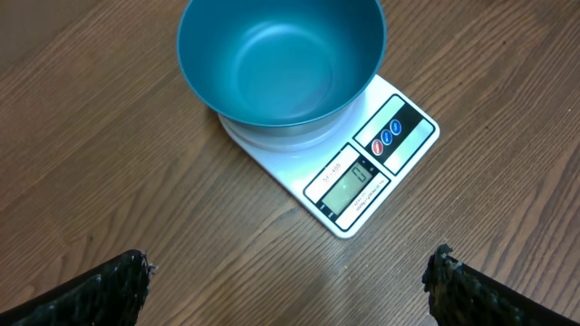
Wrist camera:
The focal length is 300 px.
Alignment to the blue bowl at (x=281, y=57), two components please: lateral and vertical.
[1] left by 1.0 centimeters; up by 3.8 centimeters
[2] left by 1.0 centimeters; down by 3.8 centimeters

1

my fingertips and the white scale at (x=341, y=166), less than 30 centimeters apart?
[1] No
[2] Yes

2

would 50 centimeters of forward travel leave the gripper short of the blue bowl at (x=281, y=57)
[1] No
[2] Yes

1

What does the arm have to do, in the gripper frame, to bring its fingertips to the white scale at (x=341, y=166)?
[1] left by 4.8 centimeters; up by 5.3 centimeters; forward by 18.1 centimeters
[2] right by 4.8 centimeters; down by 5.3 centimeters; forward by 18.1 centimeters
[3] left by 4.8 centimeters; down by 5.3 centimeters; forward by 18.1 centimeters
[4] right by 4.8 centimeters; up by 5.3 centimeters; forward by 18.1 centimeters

2

